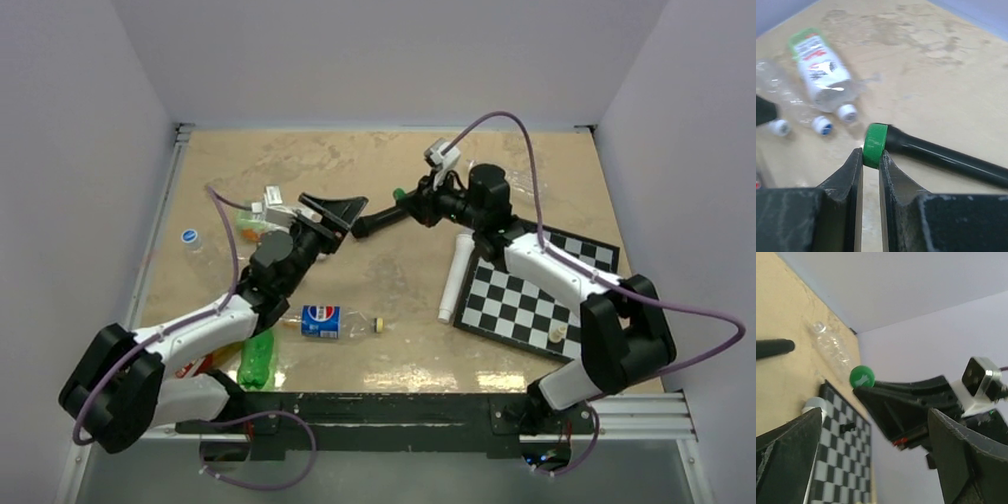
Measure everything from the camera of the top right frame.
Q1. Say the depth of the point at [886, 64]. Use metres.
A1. 0.443 m.

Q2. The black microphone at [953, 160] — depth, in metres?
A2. 0.300 m.

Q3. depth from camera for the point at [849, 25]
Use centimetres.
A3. 52.3 cm.

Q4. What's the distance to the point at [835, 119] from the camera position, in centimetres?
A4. 39.6 cm.

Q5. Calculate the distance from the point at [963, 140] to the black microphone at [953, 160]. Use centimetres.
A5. 5.8 cm.

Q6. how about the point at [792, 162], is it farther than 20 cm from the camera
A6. Yes.

